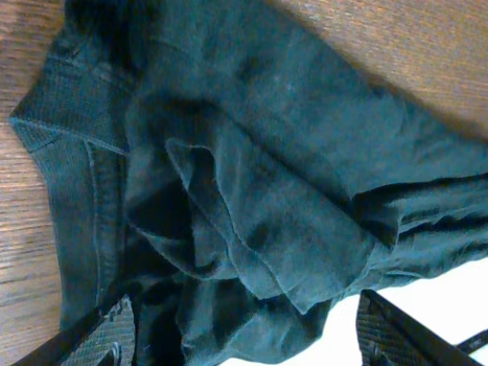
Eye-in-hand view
The straight-line distance between the gripper tips and the dark fabric at x=265, y=191 is 50 millimeters.
